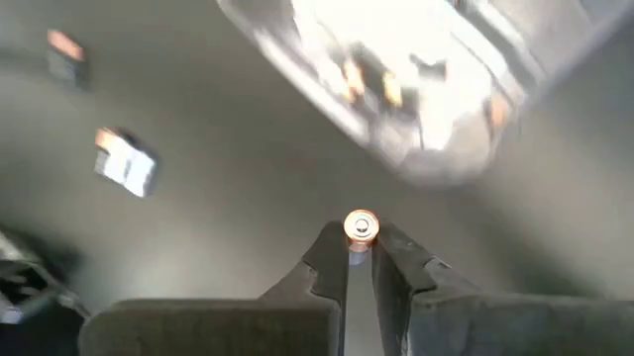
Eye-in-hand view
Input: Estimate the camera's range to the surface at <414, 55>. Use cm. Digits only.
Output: 23.6
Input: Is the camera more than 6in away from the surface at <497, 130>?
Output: Yes
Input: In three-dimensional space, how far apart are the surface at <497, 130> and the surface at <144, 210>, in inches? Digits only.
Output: 12.8
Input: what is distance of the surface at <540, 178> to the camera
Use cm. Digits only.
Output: 23.7
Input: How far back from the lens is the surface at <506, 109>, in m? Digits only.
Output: 0.231
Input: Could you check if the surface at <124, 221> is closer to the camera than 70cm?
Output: Yes
